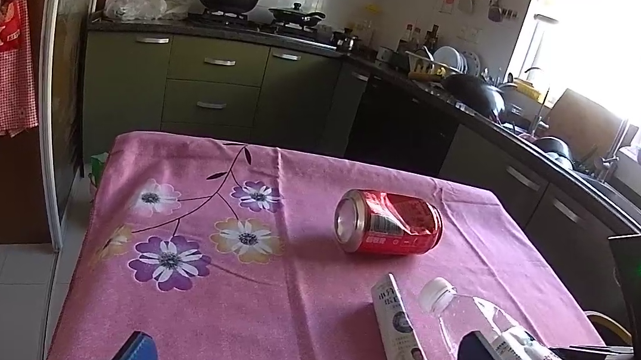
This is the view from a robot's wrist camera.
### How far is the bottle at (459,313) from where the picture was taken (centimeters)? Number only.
26.6

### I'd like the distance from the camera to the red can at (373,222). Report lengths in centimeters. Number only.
35.0

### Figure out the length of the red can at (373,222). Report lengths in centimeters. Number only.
11.8

